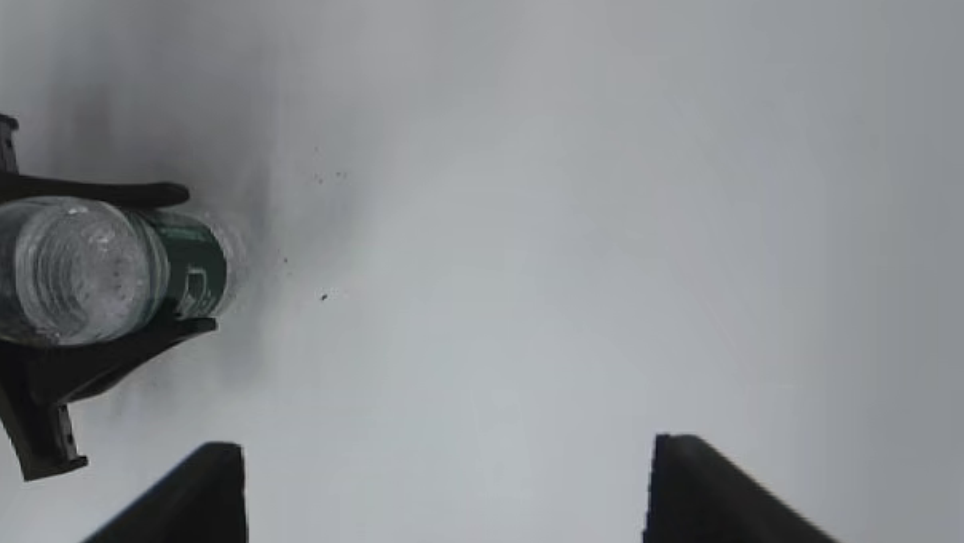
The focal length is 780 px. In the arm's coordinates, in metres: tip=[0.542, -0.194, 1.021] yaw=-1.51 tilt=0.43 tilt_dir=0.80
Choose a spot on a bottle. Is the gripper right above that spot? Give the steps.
Bottle: at (43, 272)
Going straight down, the gripper lands at: (599, 332)
Error right in the picture ≈ -0.176 m
Error up in the picture ≈ 0.030 m
Picture right, in the arm's axes = (cos(yaw), sin(yaw)) = (cos(-1.51), sin(-1.51)) = (0.061, -0.998)
Picture up, in the arm's axes = (-sin(yaw), cos(yaw)) = (0.998, 0.061)
Move = error right × picture right + error up × picture up = -0.176 × (0.061, -0.998) + 0.030 × (0.998, 0.061) = (0.019, 0.177) m
New position = tip + move = (0.542, -0.194) + (0.019, 0.177) = (0.561, -0.017) m
Length of the move = √(0.019² + 0.177²) = 0.178 m
Lined up (within 0.02 m)? 0.178 ≥ 0.02, so no
